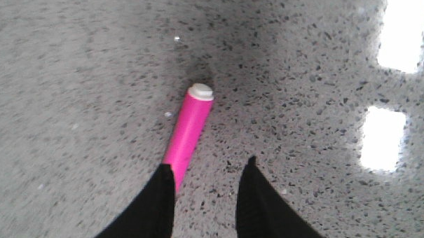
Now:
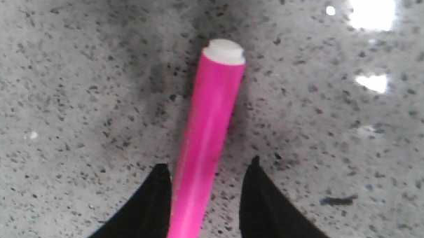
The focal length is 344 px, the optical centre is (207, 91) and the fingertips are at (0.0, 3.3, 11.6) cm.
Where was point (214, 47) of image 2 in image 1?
[195, 88]
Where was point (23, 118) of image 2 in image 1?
[70, 114]
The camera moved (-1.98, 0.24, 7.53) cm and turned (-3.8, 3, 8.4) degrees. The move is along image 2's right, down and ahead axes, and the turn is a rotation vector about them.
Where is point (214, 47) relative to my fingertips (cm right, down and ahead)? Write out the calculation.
In image 1: (195, 88)
Lens distortion: small
Without the rotation = (195, 88) rotated by (3.8, -3, -8.4) degrees = (175, 68)
Parallax in x = 175 − 214 = -39 px
Pixels from centre = 175 − 207 = -32 px
Depth = (focal length × move right − pixels from centre × move ahead) / parallax = (344 × (-1.98) − (-32) × 7.53) / (-39) = (-681.12 − (-240.96)) / (-39) = -440.16 / (-39) = 11.3 cm
Right of the camera = (x − centre x) × depth / focal length = (214 − 207) × 11.3 / 344 = 0.2 cm
Down from the camera = (y − centre y) × depth / focal length = (47 − 91) × 11.3 / 344 = -1.4 cm
From the fingertips = (right, down, depth) − fingertips = (0.2, -1.4, 11.3) − (0.0, 3.3, 11.6) = (0.2, -4.7, -0.3) cm
Between the fingers? no
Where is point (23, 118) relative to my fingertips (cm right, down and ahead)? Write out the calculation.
In image 1: (70, 114)
Lens distortion: small
Without the rotation = (70, 114) rotated by (3.8, -3, -8.4) degrees = (53, 113)
Parallax in x = 53 − 23 = 30 px
Pixels from centre = 53 − 207 = -154 px
Depth = (focal length × move right − pixels from centre × move ahead) / parallax = (344 × (-1.98) − (-154) × 7.53) / 30 = (-681.12 − (-1159.62)) / 30 = 478.5 / 30 = 15.9 cm
Right of the camera ≈ -8.3 cm
Down from the camera ≈ 1.2 cm
From the fingertips = (right, down, depth) − fingertips = (-8.3, 1.2, 15.9) − (0.0, 3.3, 11.6) = (-8.3, -2.1, 4.3) cm
Between the fingers? no
